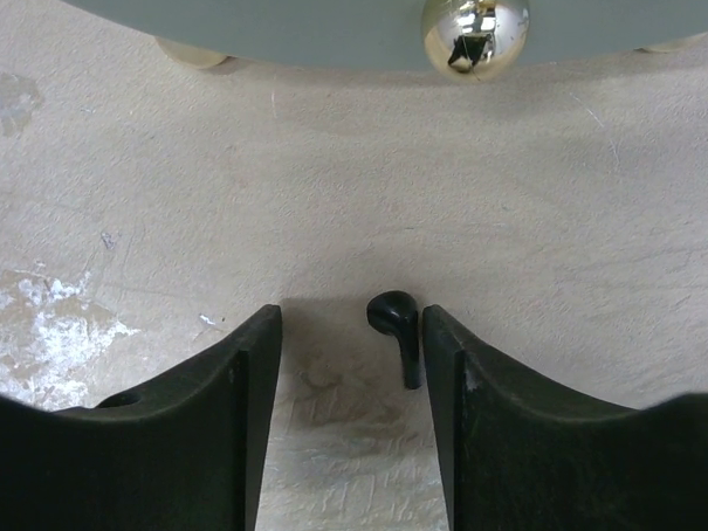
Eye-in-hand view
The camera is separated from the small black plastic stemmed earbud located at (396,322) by 14.9cm.
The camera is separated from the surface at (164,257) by 15.5cm.
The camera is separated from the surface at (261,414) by 11.3cm.
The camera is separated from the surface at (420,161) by 15.6cm.
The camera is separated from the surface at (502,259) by 15.4cm.
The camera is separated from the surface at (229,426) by 8.6cm.
